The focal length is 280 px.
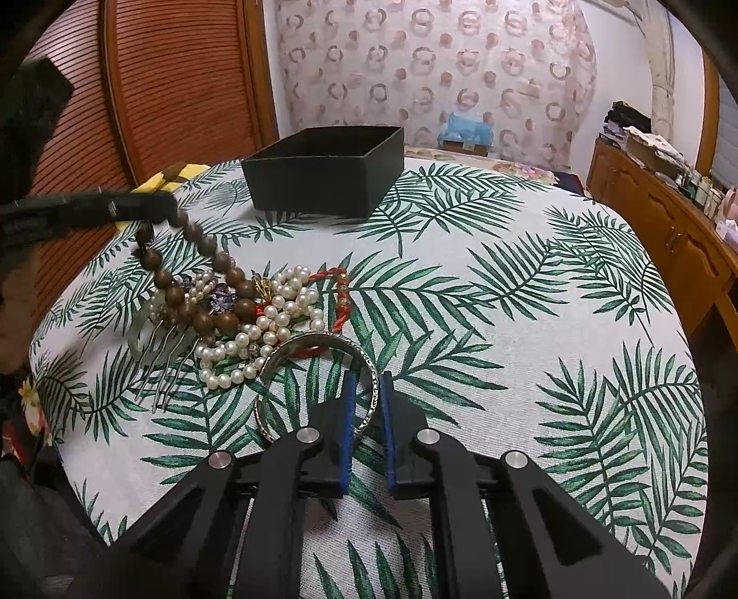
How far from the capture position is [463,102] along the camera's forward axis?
151.0cm

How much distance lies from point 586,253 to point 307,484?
0.263 metres

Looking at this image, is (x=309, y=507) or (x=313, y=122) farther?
(x=313, y=122)

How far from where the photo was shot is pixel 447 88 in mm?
1464

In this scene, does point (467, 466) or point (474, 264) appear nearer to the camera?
point (467, 466)

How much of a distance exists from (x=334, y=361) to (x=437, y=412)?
0.187 ft

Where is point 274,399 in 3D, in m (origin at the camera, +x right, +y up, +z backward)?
(-0.046, -0.043, -0.129)

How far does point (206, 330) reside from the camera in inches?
5.44

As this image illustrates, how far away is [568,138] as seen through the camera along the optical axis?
1344 mm

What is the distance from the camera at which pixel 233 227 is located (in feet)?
0.814

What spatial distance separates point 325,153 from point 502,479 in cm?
36.5

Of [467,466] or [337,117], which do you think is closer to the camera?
[467,466]

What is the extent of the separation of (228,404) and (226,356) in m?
0.031

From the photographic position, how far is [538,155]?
1.534m

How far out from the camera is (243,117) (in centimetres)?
101.6

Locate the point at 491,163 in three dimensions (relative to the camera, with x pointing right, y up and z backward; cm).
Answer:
(57.4, 69.1, -110.9)

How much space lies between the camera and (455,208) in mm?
243

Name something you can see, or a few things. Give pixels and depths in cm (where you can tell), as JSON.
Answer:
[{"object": "reddish slatted door", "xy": [175, 92]}, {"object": "round table", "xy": [531, 323], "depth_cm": 14.9}]
